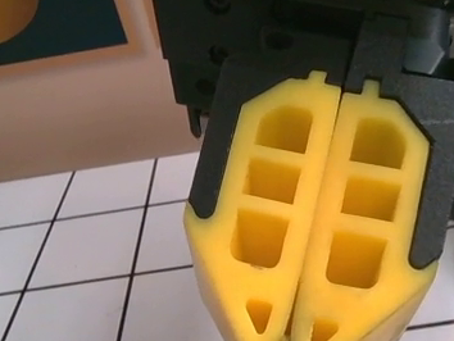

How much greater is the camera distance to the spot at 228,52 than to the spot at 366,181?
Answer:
Just about 3.6 centimeters.
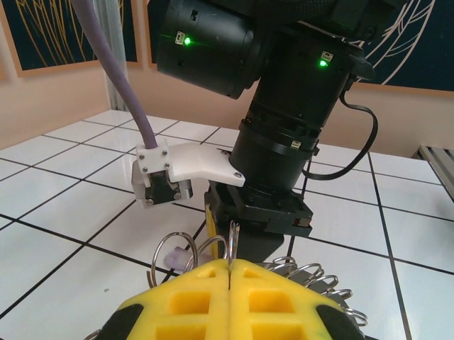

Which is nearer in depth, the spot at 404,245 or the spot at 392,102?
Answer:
The nearer one is the spot at 404,245.
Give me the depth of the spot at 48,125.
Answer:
I'd say 59.3 centimeters.
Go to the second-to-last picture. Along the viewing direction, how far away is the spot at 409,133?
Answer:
That's 10.0 centimeters.
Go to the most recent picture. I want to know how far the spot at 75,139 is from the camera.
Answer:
52.5 centimeters from the camera.
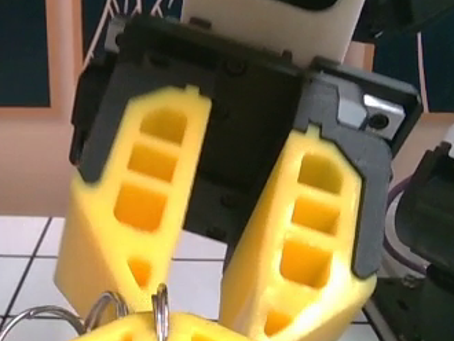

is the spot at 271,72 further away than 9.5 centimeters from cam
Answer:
yes
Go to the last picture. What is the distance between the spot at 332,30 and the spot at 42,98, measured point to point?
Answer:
They're about 55.6 centimeters apart.
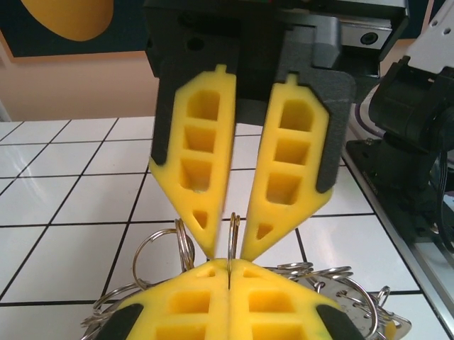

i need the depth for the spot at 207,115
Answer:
10.3 centimeters or so.
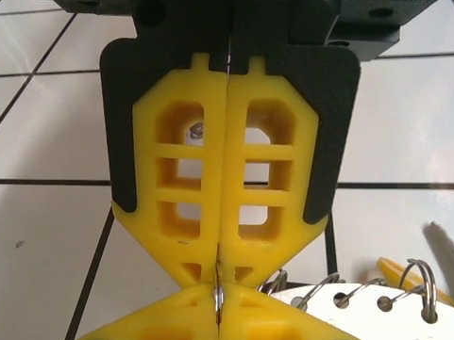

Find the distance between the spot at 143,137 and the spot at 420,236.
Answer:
Looks like 12.6 centimeters.
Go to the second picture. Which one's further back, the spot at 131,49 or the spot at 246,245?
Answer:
The more distant is the spot at 131,49.
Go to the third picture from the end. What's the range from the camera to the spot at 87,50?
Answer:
Looks like 63.7 centimeters.
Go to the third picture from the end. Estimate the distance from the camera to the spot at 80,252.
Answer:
About 11.8 centimeters from the camera.
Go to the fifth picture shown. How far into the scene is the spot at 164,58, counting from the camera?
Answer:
Close to 7.5 centimeters.
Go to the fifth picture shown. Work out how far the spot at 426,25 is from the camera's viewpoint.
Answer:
The camera is 24.9 centimeters from the spot at 426,25.
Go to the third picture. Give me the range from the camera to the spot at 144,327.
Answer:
Roughly 8.5 centimeters from the viewpoint.
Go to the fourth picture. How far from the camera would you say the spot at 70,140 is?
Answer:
Maybe 50.9 centimeters.
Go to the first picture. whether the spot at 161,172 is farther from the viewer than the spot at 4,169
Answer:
no
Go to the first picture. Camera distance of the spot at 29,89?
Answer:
Roughly 66.3 centimeters.
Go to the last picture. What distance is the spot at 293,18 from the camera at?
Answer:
I'd say 7.2 centimeters.
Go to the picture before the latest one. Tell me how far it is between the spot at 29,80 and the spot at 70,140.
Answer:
23.4 centimeters or so.
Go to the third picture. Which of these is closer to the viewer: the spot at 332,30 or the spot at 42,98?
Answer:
Pretty sure it's the spot at 332,30.
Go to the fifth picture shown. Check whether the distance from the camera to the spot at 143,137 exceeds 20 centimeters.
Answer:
no
